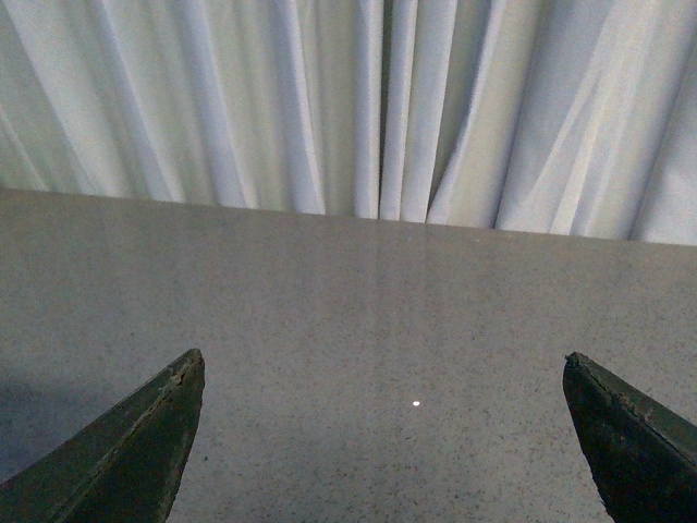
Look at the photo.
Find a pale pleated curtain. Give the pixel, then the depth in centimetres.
column 327, row 98, 61.4 centimetres
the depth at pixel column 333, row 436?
roughly 34.4 centimetres
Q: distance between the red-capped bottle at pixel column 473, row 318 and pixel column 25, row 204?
I can't tell, because I don't see any red-capped bottle.
